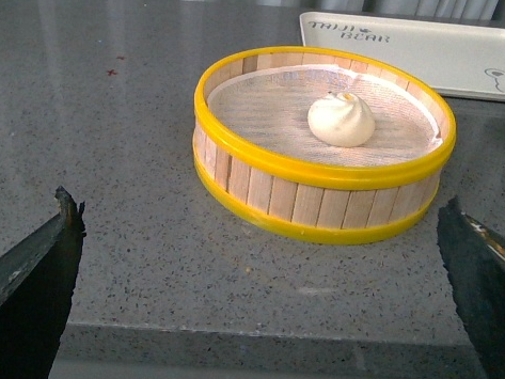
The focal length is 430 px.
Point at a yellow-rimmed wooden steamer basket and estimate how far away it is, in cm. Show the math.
Pixel: (321, 203)
Edge pixels: (195, 113), (438, 174)
Size in pixels = √((438 - 195)² + (174 - 113)²) = 251 px
Actual size ≈ 18.2 cm
Distance from the camera = focal length · actual size / size in pixels = 430 · 18.2 / 251 = 31.2 cm
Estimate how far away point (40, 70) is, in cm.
53.2
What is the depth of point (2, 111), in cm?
44.2
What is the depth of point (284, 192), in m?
0.287
